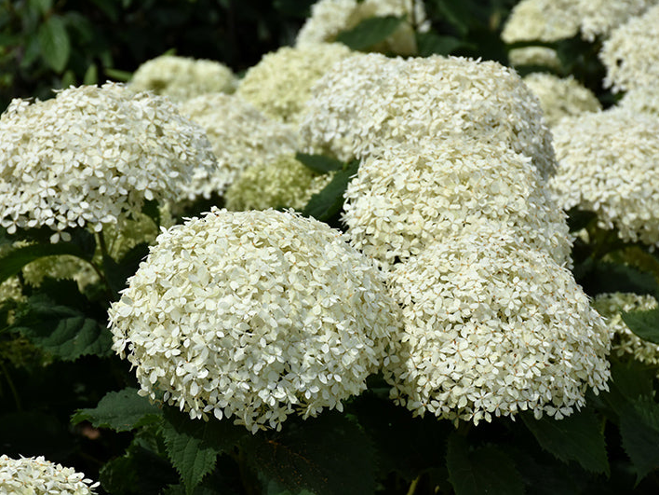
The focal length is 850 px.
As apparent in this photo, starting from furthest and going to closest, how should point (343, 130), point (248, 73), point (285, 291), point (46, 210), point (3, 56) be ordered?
point (3, 56) → point (248, 73) → point (343, 130) → point (46, 210) → point (285, 291)

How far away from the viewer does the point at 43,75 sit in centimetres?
825

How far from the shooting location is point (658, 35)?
4744 millimetres

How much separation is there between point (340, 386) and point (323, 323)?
0.54 feet

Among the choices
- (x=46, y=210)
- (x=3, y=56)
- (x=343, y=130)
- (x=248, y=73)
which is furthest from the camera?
(x=3, y=56)

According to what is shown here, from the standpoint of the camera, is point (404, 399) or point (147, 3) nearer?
point (404, 399)

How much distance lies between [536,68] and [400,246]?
2.88 meters

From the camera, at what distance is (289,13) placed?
7549mm

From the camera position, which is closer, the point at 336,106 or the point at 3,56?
the point at 336,106

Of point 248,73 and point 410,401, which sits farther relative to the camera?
point 248,73

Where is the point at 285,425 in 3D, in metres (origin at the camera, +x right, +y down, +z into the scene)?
(-0.12, 0.50, 2.38)

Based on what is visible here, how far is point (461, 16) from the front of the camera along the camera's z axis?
15.8 feet

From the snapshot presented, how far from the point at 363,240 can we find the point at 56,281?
41.9 inches

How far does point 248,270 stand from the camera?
7.05 feet

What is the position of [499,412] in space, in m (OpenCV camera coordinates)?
(0.44, 0.42, 2.18)

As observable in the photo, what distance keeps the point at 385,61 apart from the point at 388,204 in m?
1.16

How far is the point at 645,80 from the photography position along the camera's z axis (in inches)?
185

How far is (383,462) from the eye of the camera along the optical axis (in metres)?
2.51

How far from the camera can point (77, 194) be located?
2587 mm

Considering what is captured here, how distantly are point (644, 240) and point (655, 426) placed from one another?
87cm

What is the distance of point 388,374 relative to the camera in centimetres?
233

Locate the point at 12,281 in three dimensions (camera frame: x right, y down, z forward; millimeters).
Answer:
(-1220, 129, 3258)

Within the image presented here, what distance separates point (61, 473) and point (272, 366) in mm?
574
